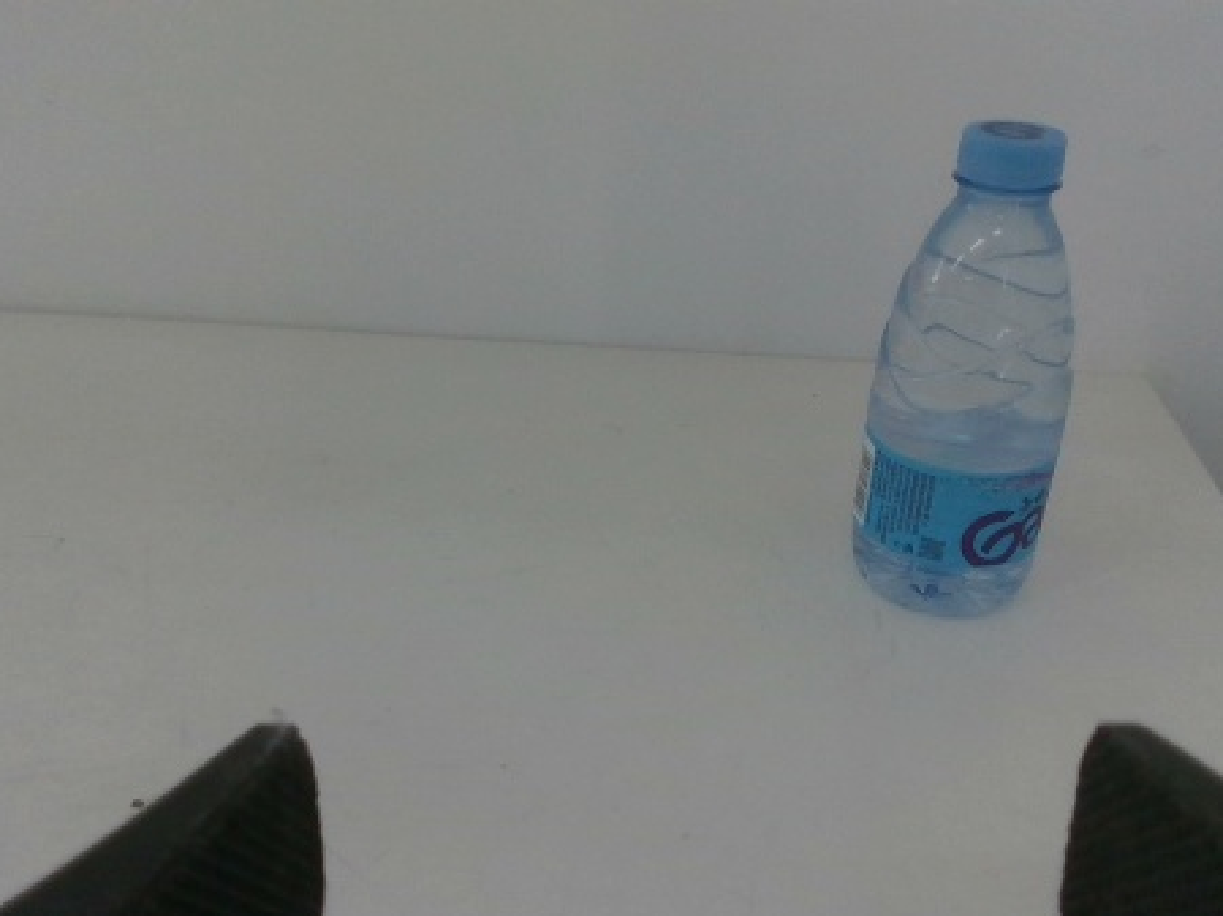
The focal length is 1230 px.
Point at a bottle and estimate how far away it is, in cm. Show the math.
Position in the image: (966, 381)
Endpoints: (923, 609), (1030, 123)
Size in the image = sqrt((1030 - 923)^2 + (609 - 123)^2) = 498 px
Actual size: about 16.4 cm
Depth = focal length * actual size / size in the image = 1230 * 16.4 / 498 = 40.5 cm
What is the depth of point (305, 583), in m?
0.437
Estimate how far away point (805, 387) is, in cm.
60.6
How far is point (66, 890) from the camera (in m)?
0.085
